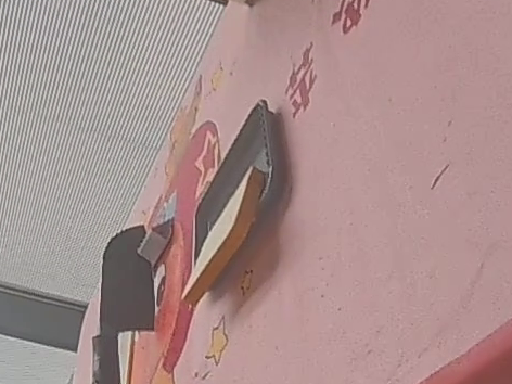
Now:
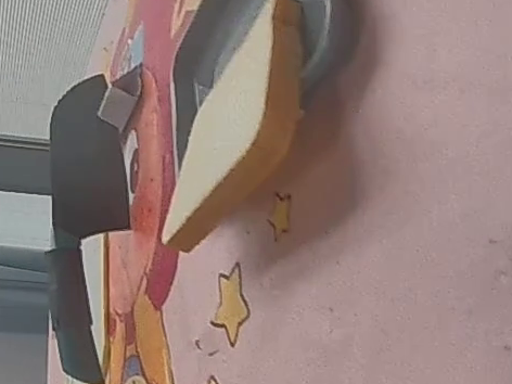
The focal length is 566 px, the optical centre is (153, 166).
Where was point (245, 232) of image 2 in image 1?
[228, 298]
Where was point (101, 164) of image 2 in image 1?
[136, 286]
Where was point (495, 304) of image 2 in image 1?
[323, 284]
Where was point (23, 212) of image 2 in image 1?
[30, 363]
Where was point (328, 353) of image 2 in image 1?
[264, 339]
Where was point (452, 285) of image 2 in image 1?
[311, 283]
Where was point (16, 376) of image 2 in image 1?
out of view
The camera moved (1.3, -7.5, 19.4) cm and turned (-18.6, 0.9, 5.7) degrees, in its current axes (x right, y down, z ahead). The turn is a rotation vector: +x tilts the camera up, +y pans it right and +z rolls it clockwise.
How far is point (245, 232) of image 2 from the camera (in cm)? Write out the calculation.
Same point in image 1: (228, 298)
Lens distortion: small
Corrected for the turn = (228, 298) rotated by (18.6, -0.9, -5.7) degrees = (221, 105)
Disparity in y = 105 - 232 = -127 px
Pixels from centre = 105 - 166 = -61 px
Depth = (focal length · move down - pixels from centre · move ahead) / disparity = (566 · (-7.5) - (-61) · 19.4) / (-127) = (-4245 - (-1183.4)) / (-127) = -3061.6 / (-127) = 24.1 cm
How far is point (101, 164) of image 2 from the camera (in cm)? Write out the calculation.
Same point in image 1: (136, 286)
Lens distortion: small
Corrected for the turn = (136, 286) rotated by (18.6, -0.9, -5.7) degrees = (130, 102)
Disparity in y = 102 - 164 = -62 px
Pixels from centre = 102 - 166 = -64 px
Depth = (focal length · move down - pixels from centre · move ahead) / disparity = (566 · (-7.5) - (-64) · 19.4) / (-62) = (-4245 - (-1241.6)) / (-62) = -3003.4 / (-62) = 48.4 cm
